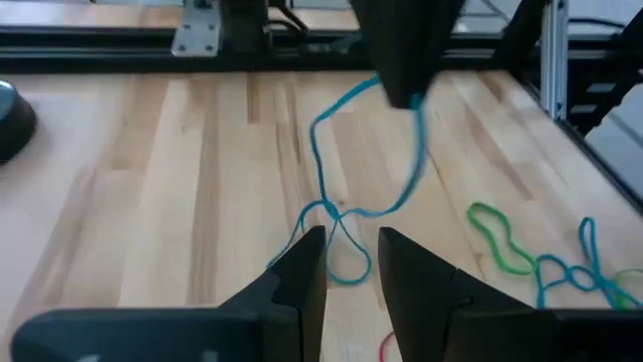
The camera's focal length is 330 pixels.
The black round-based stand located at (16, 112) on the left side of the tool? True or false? true
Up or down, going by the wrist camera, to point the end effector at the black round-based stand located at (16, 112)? up
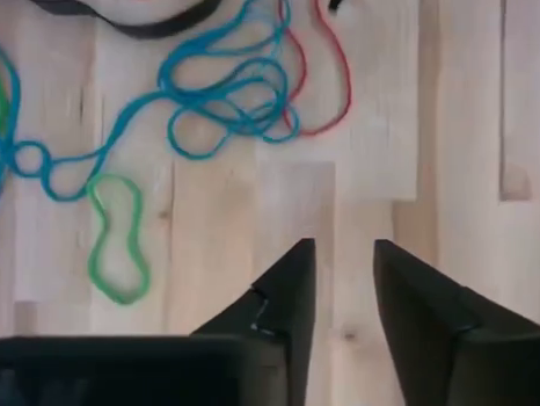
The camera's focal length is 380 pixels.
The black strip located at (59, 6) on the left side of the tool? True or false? true
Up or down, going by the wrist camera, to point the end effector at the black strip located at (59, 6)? up
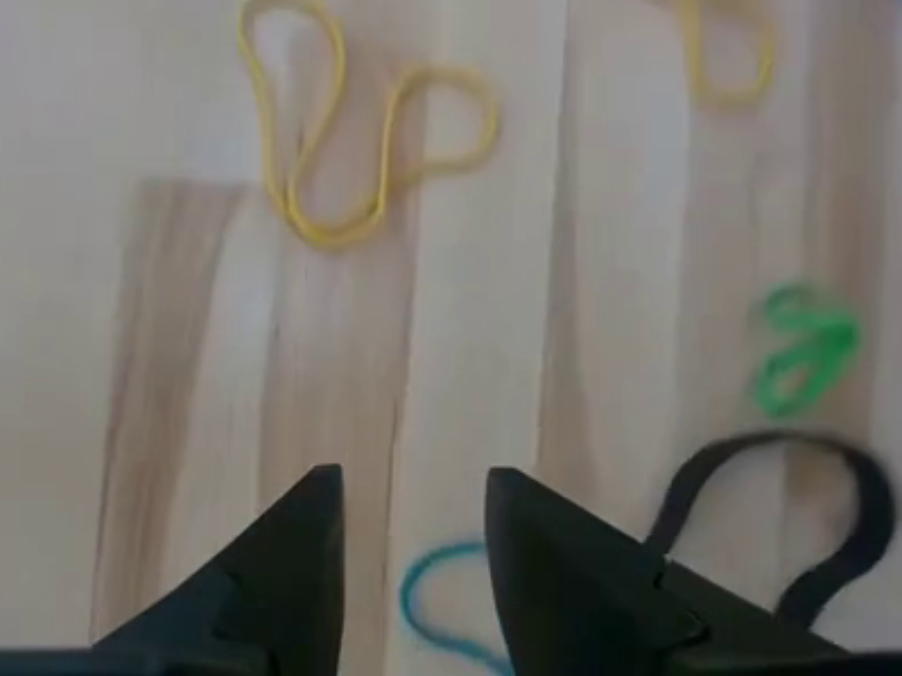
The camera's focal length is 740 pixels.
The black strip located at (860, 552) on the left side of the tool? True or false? false
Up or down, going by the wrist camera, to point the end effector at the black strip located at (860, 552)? down
